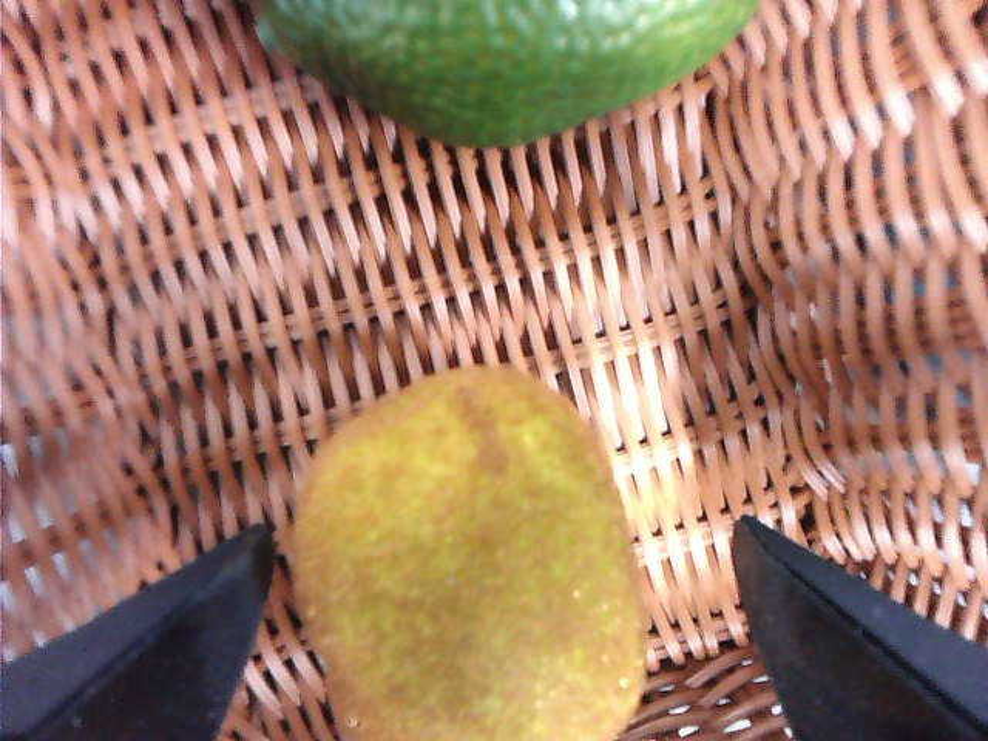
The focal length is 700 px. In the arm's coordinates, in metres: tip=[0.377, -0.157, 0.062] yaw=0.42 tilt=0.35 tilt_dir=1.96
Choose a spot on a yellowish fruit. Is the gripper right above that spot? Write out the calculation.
Yellowish fruit: at (471, 558)
Where the gripper would land: (511, 539)
Gap right in the image: about -0.006 m
Gap up in the image: about 0.004 m
Image right, in the arm's axes = (cos(yaw), sin(yaw)) = (cos(0.42), sin(0.42)) = (0.913, 0.408)
Image up, in the arm's axes = (-sin(yaw), cos(yaw)) = (-0.408, 0.913)
Move = gap right * image right + gap up * image up = -0.006 * (0.913, 0.408) + 0.004 * (-0.408, 0.913) = (-0.007, 0.001) m
Goal = tip + move = (0.377, -0.157) + (-0.007, 0.001) = (0.370, -0.156) m
Distance to move = sqrt((-0.007)^2 + 0.001^2) = 0.007 m
Lined up (within 0.02 m)? 0.007 < 0.02, so yes
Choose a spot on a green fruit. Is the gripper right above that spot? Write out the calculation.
Green fruit: at (502, 53)
Where the gripper would land: (511, 539)
Gap right in the image: about -0.001 m
Gap up in the image: about 0.077 m
Image right, in the arm's axes = (cos(yaw), sin(yaw)) = (cos(0.42), sin(0.42)) = (0.913, 0.408)
Image up, in the arm's axes = (-sin(yaw), cos(yaw)) = (-0.408, 0.913)
Move = gap right * image right + gap up * image up = -0.001 * (0.913, 0.408) + 0.077 * (-0.408, 0.913) = (-0.032, 0.070) m
Goal = tip + move = (0.377, -0.157) + (-0.032, 0.070) = (0.345, -0.087) m
Distance to move = sqrt((-0.032)^2 + 0.070^2) = 0.077 m
Lined up (within 0.02 m)? 0.077 >= 0.02, so no
